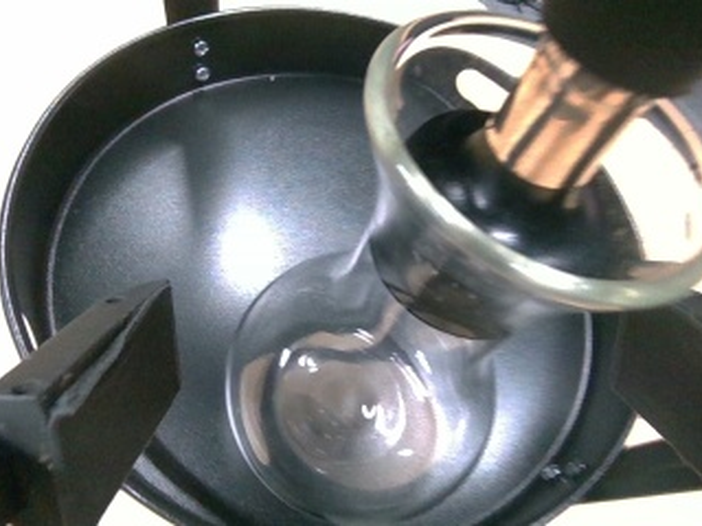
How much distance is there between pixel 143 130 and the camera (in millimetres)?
229

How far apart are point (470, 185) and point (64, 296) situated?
17.4cm

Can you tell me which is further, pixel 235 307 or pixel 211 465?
pixel 235 307

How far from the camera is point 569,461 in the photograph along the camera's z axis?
6.89 inches

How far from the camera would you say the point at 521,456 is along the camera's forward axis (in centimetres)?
18.5

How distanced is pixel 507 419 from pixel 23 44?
298 millimetres

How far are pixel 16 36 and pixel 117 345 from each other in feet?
0.857

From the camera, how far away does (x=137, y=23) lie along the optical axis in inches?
10.75

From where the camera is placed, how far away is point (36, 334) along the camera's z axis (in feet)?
0.511

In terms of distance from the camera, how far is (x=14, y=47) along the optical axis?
0.798 feet

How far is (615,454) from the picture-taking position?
0.505ft

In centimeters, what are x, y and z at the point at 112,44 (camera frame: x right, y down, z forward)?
(-13.1, -12.0, 26.0)

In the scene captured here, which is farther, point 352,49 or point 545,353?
point 352,49

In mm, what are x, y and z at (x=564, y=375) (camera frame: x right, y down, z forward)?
(94, 49, 208)

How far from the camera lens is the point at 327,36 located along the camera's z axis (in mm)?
257

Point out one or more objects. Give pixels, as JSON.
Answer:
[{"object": "glass carafe", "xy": [380, 384]}]

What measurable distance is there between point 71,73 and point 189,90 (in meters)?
0.061

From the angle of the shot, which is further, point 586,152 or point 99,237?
point 99,237
